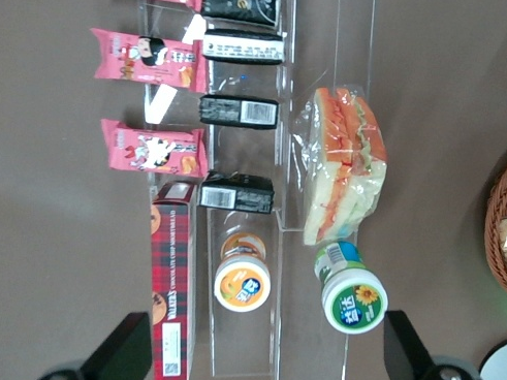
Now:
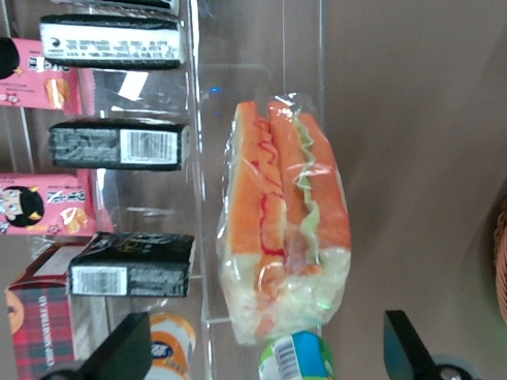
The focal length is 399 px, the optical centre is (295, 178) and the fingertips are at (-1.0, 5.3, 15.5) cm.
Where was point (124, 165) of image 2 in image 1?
[242, 124]
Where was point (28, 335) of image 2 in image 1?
[161, 236]
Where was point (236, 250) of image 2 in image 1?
[329, 159]
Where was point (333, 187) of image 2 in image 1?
[376, 136]
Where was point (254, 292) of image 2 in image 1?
[331, 190]
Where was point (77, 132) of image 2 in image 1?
[217, 101]
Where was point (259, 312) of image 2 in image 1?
[329, 208]
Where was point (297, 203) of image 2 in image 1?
[358, 142]
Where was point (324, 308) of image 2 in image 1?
[368, 205]
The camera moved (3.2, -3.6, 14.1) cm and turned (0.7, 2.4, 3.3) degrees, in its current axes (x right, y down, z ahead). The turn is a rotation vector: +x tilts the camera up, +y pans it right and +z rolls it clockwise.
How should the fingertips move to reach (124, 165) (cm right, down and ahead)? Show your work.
Same point in image 1: (242, 124)
Lens distortion: small
With the camera's turn undone = (242, 124) rotated by (-0.7, -2.4, -3.3) degrees = (222, 132)
Disparity in x = 222 − 124 = 98 px
Pixels from centre = 222 − 295 = -73 px
Depth = (focal length × move right − pixels from centre × move ahead) / disparity = (399 × 3.2 − (-73) × 14.1) / 98 = (1276.8 − (-1029.3)) / 98 = 2306.1 / 98 = 23.5 cm
Right of the camera = (x − centre x) × depth / focal length = (124 − 295) × 23.5 / 399 = -10.1 cm
Down from the camera = (y − centre y) × depth / focal length = (165 − 178) × 23.5 / 399 = -0.8 cm
From the fingertips = (right, down, depth) − fingertips = (-10.1, -0.8, 23.5) − (-1.0, 5.3, 15.5) = (-9.1, -6.1, 8.0) cm
Between the fingers? no
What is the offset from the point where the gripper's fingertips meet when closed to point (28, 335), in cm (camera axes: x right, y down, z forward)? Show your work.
Same point in image 1: (161, 236)
Lens distortion: small
With the camera's turn undone = (161, 236) rotated by (-0.7, -2.4, -3.3) degrees = (146, 250)
Disparity in x = 146 − 28 = 118 px
Pixels from centre = 146 − 295 = -149 px
Depth = (focal length × move right − pixels from centre × move ahead) / disparity = (399 × 3.2 − (-149) × 14.1) / 118 = (1276.8 − (-2100.9)) / 118 = 3377.7 / 118 = 28.6 cm
Right of the camera ≈ -19.4 cm
Down from the camera ≈ 11.4 cm
From the fingertips = (right, down, depth) − fingertips = (-19.4, 11.4, 28.6) − (-1.0, 5.3, 15.5) = (-18.4, 6.1, 13.1) cm
Between the fingers? no
